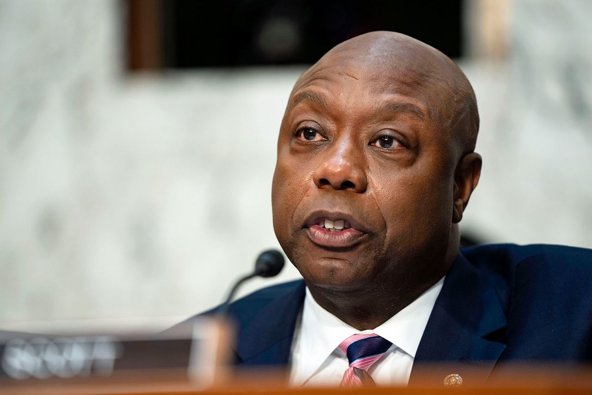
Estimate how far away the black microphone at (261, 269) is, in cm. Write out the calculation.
Edges: (281, 252), (218, 315)
Physical size parallel to the image plane ≈ 7.6 cm
Size in the image = √((281 - 218)² + (315 - 252)²) = 89 px
Focal length ≈ 2120 px
Distance from the camera = focal length · physical size / size in the image = 2120 · 7.6 / 89 = 181.0 cm
